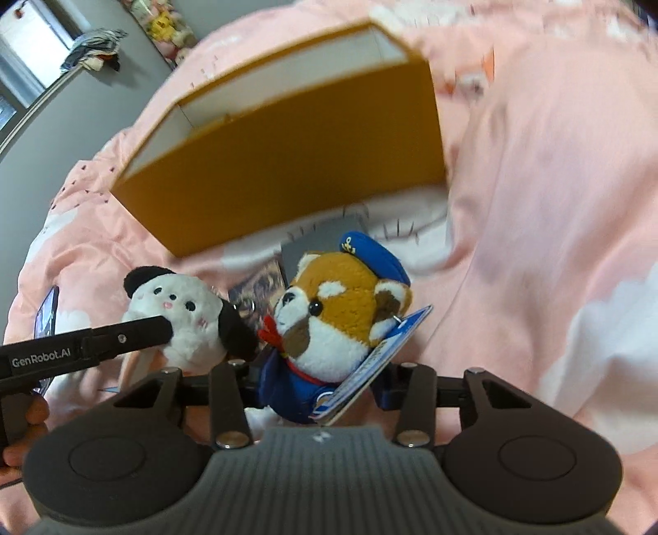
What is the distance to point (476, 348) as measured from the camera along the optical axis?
0.183 meters

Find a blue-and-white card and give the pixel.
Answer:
(370, 366)

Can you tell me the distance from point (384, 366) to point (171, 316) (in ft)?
0.499

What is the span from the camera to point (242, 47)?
1.592 ft

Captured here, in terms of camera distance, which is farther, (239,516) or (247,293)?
(247,293)

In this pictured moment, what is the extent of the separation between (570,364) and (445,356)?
87mm

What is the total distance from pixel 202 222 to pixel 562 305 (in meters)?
0.303

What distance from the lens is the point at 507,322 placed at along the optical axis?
0.574ft

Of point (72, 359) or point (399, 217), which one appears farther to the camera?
point (399, 217)

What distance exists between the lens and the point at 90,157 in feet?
3.846

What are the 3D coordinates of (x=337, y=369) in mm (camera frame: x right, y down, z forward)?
(5, 36, 116)

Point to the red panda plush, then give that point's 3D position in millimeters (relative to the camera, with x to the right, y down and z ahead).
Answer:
(329,313), at (2, 15, 122)

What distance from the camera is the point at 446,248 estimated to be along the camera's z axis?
23.6 centimetres

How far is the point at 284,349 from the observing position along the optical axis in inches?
4.95

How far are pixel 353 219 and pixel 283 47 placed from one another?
0.882 feet

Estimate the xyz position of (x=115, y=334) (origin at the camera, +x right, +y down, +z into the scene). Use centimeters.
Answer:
(-11.8, 3.3, 14.4)

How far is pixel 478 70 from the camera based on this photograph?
279 millimetres

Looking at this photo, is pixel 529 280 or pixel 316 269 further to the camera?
pixel 529 280

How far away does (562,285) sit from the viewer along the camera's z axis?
13.7 centimetres
